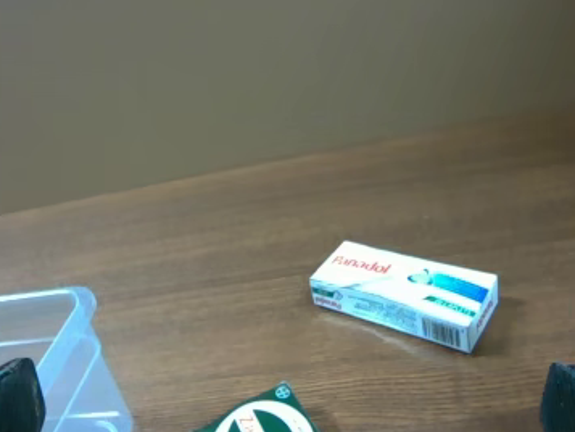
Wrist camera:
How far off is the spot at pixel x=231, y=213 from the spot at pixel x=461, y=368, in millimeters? The direct distance between the spot at pixel x=461, y=368 and the spot at pixel x=231, y=213 works out to 299 mm.
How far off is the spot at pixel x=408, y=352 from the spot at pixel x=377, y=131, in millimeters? The direct distance between the spot at pixel x=377, y=131 and the spot at pixel x=408, y=352 works out to 339 mm.
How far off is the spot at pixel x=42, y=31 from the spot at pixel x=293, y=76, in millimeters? The direct distance between the spot at pixel x=293, y=76 and the spot at pixel x=42, y=31 works out to 276 mm.
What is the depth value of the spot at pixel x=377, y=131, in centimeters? The distance between the lens and the spot at pixel x=377, y=131 is 61.4 cm.
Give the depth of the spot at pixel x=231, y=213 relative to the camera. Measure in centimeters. Along the camera's viewing axis, the spot at pixel x=231, y=213 is 54.6 cm out.
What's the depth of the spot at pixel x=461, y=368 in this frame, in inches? Measured from the camera, the spot at pixel x=461, y=368 is 12.3 in away.
